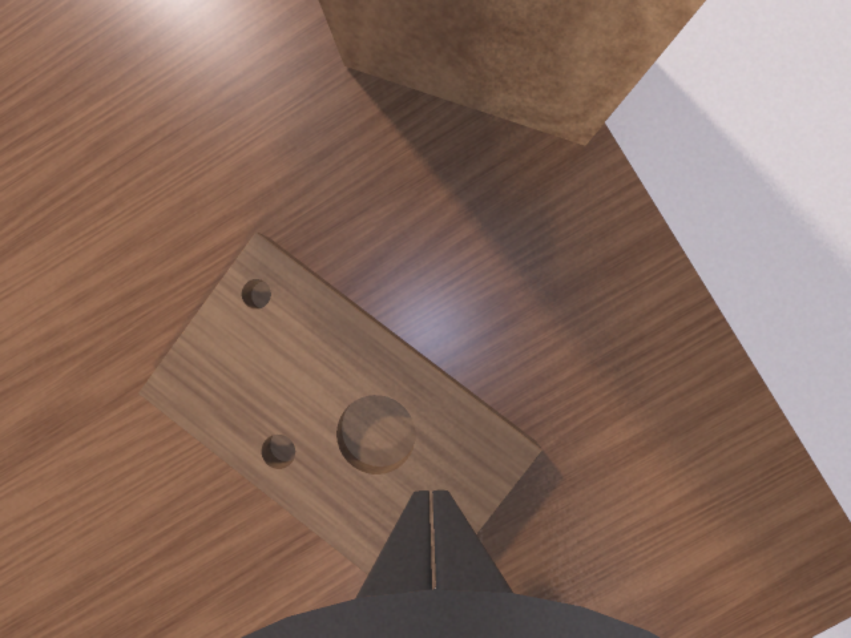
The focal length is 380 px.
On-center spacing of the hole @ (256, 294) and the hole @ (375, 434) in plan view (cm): 7.2
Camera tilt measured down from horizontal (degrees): 87
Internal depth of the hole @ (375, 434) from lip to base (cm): 0.8
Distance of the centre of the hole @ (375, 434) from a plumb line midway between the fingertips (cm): 2.4
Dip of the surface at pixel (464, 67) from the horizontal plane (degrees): 90
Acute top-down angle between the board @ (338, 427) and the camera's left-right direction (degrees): 37
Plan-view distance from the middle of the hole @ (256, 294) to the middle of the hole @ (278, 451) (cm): 6.3
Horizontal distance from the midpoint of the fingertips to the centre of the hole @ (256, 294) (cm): 9.5
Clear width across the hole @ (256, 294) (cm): 1.2
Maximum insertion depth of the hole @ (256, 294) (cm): 0.8
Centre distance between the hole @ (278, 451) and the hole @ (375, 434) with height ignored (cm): 3.9
